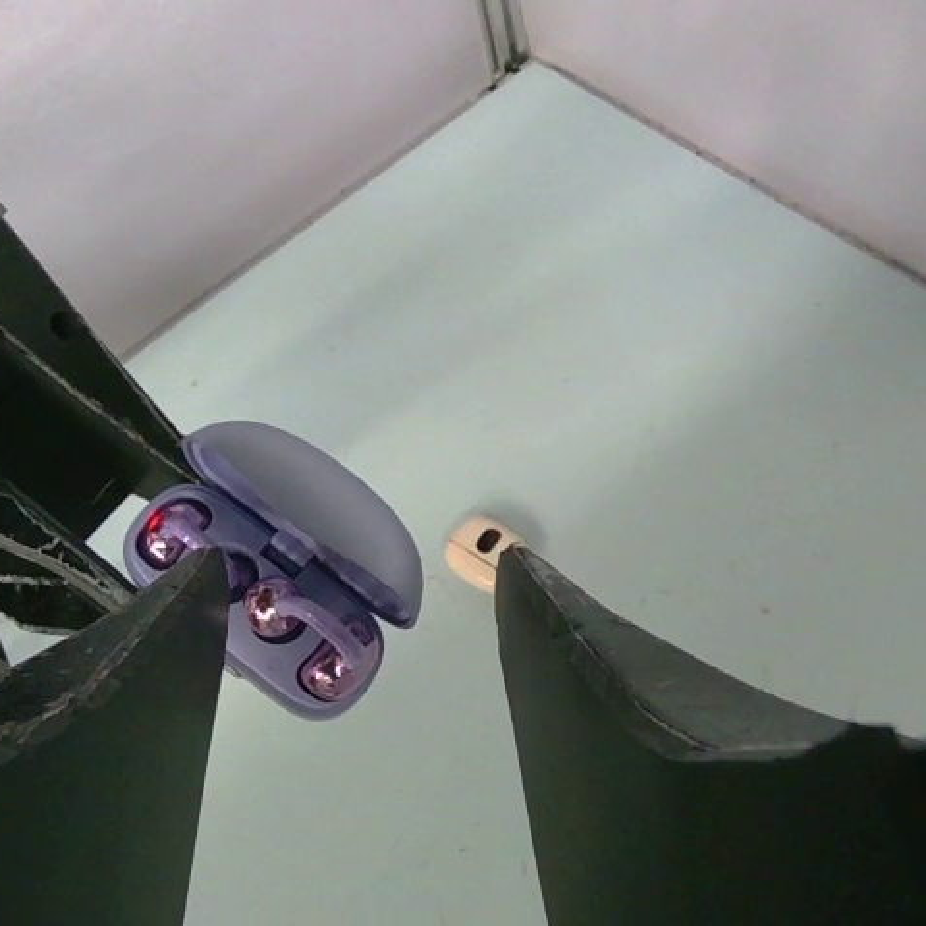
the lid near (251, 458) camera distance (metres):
0.170
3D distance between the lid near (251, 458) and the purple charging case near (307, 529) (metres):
0.019
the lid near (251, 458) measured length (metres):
0.054
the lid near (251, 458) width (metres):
0.018
